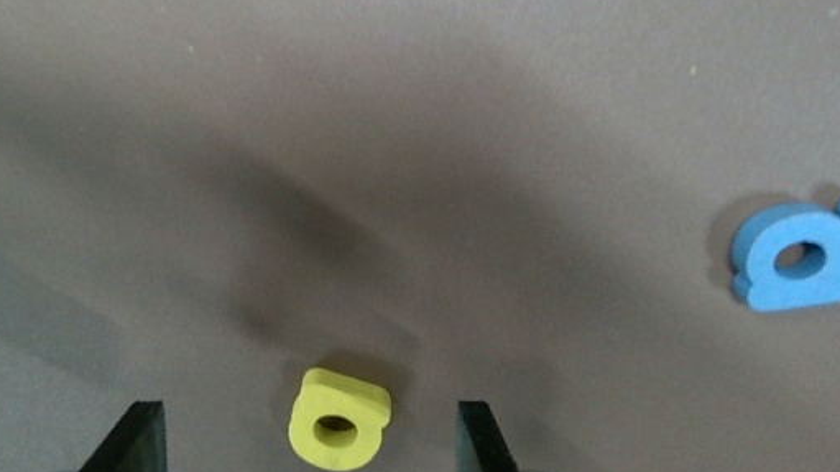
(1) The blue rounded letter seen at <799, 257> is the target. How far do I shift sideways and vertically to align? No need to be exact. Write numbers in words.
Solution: One hundred fifteen millimetres to the right, forty-seven millimetres up.
